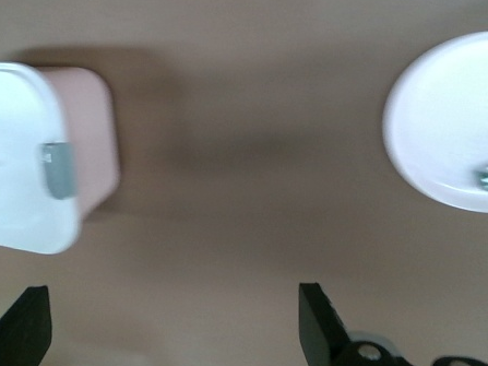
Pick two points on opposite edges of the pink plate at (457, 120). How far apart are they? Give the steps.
Actual span: about 18.1 cm
Opposite edges: (466, 35), (466, 209)
Span in pixels = 209 - 35 = 174 px
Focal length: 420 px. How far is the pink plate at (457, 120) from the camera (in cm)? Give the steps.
Depth = focal length * actual span / span in pixels = 420 * 18.1 / 174 = 43.7 cm
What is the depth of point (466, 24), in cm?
41.2
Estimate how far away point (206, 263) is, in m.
0.619
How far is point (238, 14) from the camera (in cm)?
49.8
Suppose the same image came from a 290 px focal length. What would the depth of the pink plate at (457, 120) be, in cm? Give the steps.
Depth = focal length * actual span / span in pixels = 290 * 18.1 / 174 = 30.2 cm
